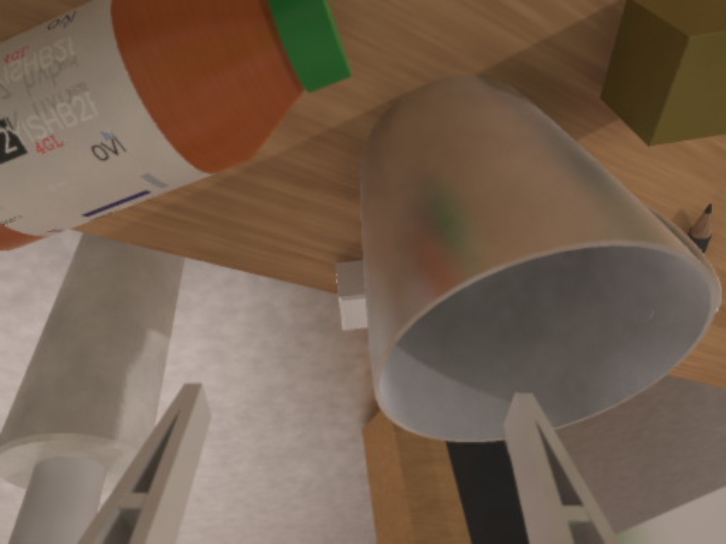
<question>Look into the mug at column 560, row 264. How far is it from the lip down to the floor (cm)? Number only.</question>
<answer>10</answer>
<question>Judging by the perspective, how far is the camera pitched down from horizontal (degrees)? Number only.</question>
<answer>44</answer>
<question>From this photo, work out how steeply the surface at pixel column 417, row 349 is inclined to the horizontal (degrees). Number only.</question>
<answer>85</answer>
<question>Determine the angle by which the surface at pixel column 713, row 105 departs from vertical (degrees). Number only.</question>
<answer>90</answer>
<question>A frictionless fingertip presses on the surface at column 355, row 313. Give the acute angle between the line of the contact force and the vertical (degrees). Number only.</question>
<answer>0</answer>
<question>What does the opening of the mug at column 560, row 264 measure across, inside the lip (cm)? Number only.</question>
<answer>9</answer>
